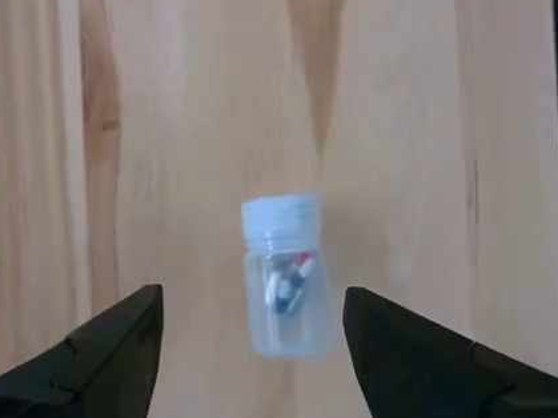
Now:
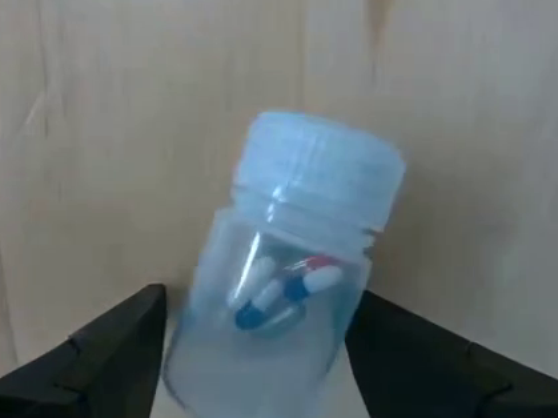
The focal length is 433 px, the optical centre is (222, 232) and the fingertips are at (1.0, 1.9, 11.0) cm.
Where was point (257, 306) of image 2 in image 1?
[281, 296]
